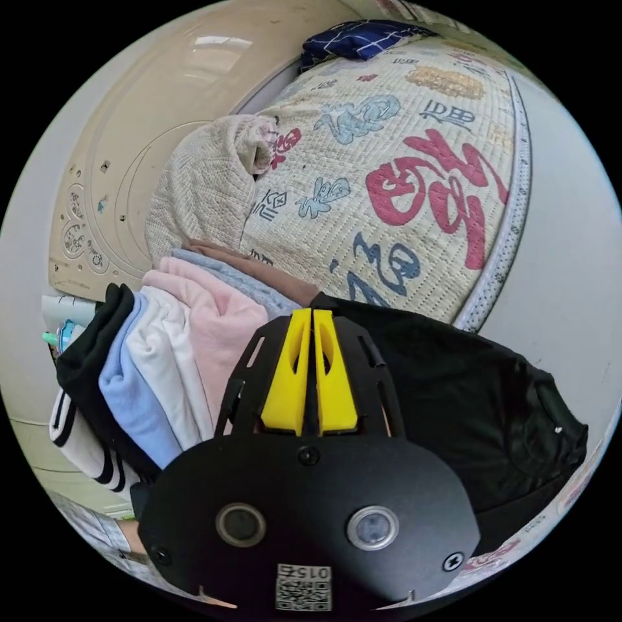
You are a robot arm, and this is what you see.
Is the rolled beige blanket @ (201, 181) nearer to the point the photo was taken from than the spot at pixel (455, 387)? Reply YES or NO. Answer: NO
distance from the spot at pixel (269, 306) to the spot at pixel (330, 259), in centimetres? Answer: About 14.0 cm
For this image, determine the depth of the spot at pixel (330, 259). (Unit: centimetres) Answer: About 32.5 cm
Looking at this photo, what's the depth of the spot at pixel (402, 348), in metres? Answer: About 0.249 m
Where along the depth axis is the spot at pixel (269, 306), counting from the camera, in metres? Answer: About 0.289 m
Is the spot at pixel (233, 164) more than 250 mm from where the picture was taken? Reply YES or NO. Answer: YES
